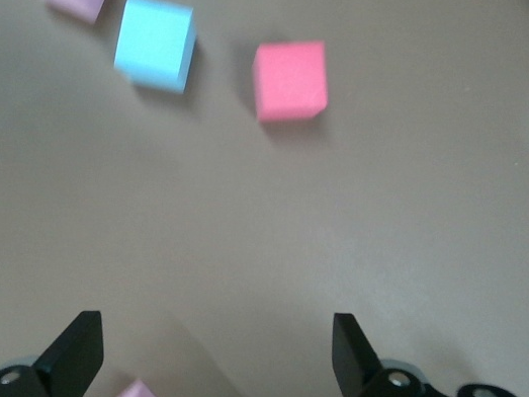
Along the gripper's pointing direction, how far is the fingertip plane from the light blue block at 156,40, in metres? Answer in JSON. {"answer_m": 0.201}
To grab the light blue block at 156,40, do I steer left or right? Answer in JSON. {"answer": "left"}
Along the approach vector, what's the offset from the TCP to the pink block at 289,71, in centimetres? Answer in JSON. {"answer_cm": 20.6}
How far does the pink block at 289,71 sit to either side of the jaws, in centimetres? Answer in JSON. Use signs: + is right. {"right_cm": 5.3}
